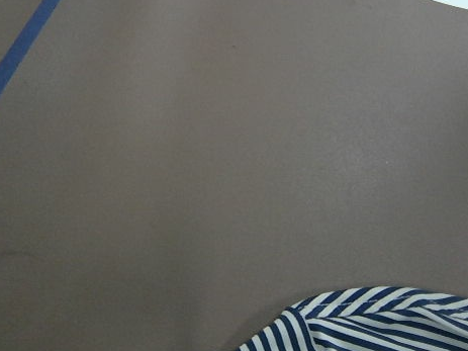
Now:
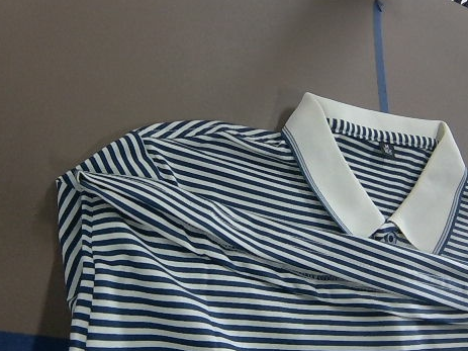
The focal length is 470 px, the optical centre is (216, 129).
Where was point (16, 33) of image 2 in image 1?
[147, 172]
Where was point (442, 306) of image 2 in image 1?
out of view
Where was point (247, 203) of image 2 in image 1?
out of view
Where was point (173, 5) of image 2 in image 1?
[333, 123]
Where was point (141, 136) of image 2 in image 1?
[304, 316]
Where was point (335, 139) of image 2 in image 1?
out of view
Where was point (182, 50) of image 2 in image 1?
[349, 182]
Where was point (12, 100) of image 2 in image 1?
[139, 264]
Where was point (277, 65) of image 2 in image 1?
out of view
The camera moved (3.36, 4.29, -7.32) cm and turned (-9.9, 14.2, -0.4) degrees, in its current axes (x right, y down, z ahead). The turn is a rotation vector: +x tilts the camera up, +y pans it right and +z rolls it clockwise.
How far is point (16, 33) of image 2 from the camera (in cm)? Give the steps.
In image 1: (147, 172)
Lens distortion: small
Corrected for the turn = (147, 172) rotated by (9.9, -14.2, 0.4) degrees = (21, 89)
Shift in y = 89 - 33 = 56 px
Pixels from centre = 89 - 129 = -40 px
Depth = (focal length × move down - pixels from centre × move ahead) / shift = (470 × 4.29 - (-40) × (-7.32)) / 56 = (2016.3 - 292.8) / 56 = 1723.5 / 56 = 30.8 cm
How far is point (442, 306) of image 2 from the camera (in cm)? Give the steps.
In image 1: out of view, so can't triangulate
Estimated depth ≈ 35.5 cm
